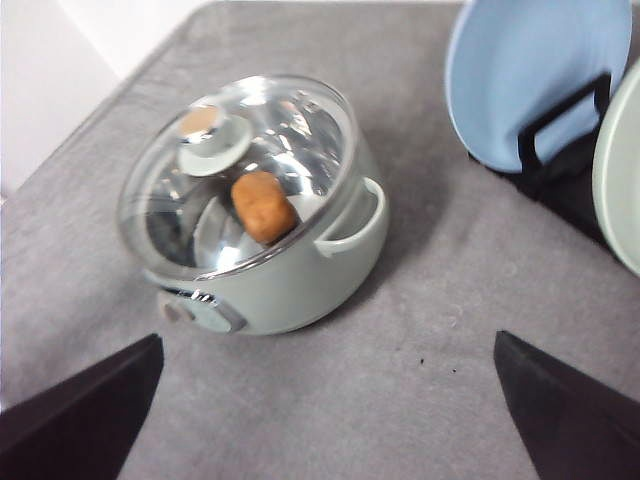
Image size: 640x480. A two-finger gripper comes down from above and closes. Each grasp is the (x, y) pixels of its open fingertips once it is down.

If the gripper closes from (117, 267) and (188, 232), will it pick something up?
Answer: Yes

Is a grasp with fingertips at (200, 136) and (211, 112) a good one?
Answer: No

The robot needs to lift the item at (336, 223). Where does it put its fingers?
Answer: [[186, 127], [203, 147]]

